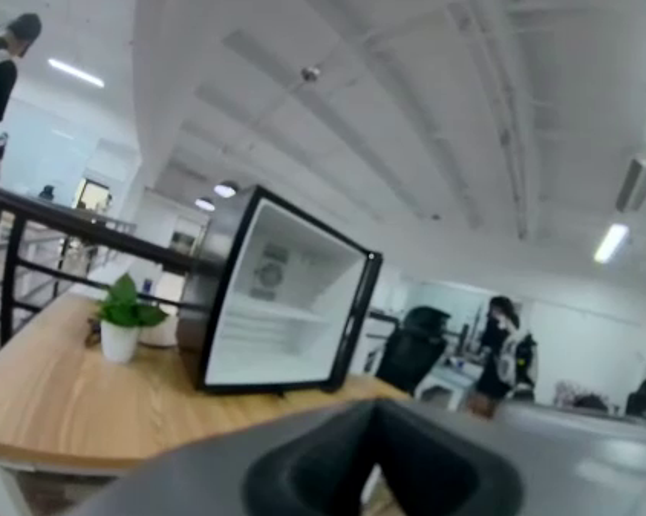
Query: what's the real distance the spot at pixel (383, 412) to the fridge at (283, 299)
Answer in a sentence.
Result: It's about 0.71m.
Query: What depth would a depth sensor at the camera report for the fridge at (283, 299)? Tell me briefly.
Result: Roughly 0.78m from the viewpoint.
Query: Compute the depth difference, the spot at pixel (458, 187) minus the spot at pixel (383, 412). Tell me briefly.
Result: Just about 3.45m.
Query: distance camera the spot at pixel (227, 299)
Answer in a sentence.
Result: That's 0.46m.
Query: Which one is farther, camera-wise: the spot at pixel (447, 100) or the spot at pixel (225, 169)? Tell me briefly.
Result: Probably the spot at pixel (225, 169).
